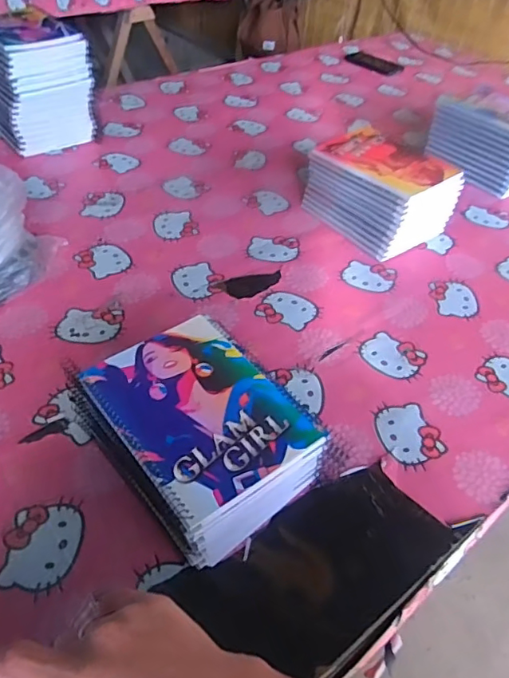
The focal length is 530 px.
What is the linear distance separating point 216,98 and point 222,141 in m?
0.24

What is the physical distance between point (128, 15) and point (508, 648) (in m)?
2.68

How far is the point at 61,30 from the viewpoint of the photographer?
100.5cm

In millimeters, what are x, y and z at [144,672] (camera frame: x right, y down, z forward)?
(-55, 168, 268)

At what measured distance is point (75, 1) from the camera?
2095 mm

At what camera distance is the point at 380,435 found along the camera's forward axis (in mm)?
621

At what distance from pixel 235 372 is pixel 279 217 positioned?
491 mm

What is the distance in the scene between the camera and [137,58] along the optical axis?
253.4cm

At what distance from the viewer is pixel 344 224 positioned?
88.7cm

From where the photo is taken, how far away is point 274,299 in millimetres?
779

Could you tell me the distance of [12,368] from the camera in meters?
0.66

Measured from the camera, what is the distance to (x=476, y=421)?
64.5cm

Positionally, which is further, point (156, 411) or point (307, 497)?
point (307, 497)

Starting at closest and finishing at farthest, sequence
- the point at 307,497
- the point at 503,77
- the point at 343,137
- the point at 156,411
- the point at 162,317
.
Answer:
the point at 156,411 < the point at 307,497 < the point at 162,317 < the point at 343,137 < the point at 503,77

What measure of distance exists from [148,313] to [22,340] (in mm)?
166

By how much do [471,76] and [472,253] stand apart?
946 mm

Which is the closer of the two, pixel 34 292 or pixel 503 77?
pixel 34 292

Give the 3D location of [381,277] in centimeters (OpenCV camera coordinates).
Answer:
(20.0, -9.6, 83.5)

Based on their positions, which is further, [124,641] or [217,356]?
[217,356]

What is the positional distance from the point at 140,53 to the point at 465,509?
260.1 centimetres

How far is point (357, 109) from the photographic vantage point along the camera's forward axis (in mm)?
1306

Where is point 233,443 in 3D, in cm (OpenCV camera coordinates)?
(-1.9, 9.3, 47.3)

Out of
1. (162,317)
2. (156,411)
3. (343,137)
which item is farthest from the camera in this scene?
(343,137)
